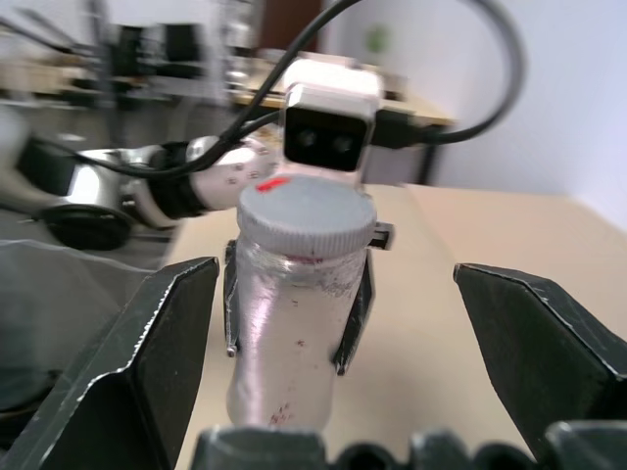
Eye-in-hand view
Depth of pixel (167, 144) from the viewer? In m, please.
Approximately 0.329 metres.

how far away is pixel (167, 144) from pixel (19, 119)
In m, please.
Approximately 0.106 metres.

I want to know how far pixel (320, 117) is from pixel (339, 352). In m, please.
Approximately 0.102 metres.

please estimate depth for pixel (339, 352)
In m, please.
Approximately 0.152 metres.

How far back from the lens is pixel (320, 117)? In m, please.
Approximately 0.177 metres.

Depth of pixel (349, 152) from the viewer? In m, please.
Approximately 0.190 metres.

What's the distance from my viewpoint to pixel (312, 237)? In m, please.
Approximately 0.114 metres.

